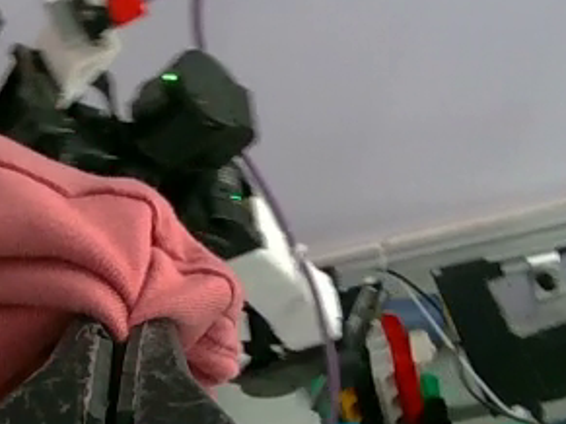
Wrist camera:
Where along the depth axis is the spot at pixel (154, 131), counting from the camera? 46.5 cm
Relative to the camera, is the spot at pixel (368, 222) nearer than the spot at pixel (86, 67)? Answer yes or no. No
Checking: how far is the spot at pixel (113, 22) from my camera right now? 41.5 cm
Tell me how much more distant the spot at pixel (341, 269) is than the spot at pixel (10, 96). 58.1 cm
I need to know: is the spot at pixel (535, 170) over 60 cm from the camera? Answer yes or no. Yes
